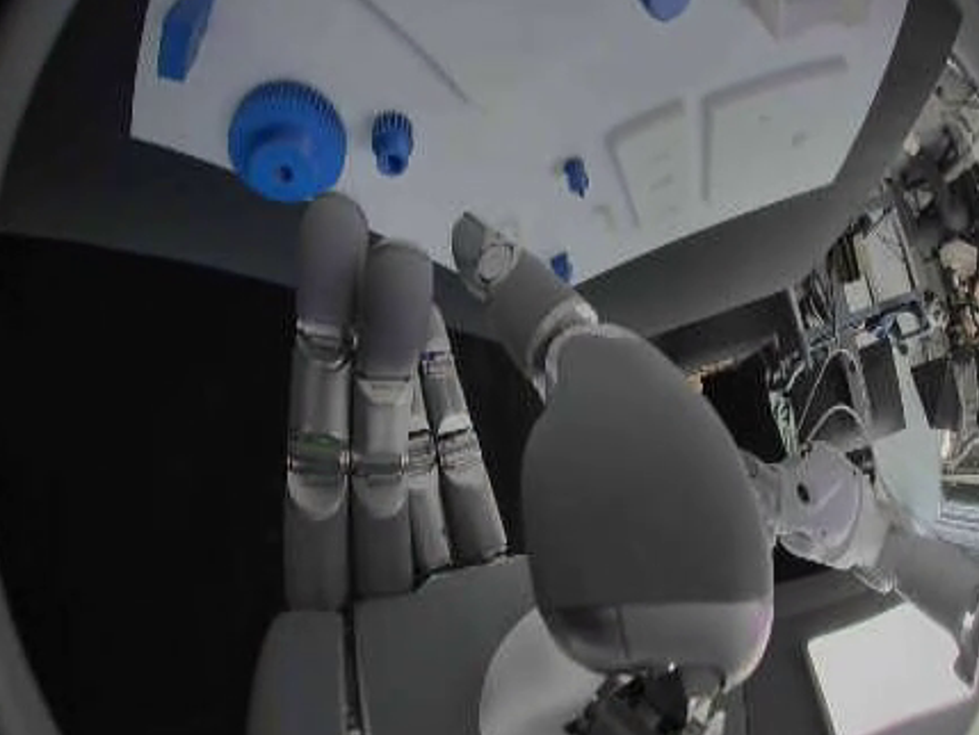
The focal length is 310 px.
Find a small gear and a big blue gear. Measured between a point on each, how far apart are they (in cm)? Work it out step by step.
Small gear: at (393, 138), depth ≈ 11.8 cm
Big blue gear: at (288, 138), depth ≈ 9.7 cm
Gap in the image plane ≈ 4.3 cm
Depth gap = 11.8 - 9.7 = 2.1 cm
Distance = √(gap in the image plane² + depth gap²) = √(4.3² + 2.1²) = 4.8 cm
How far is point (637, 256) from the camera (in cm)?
29.9
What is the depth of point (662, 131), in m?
0.147
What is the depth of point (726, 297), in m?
0.484
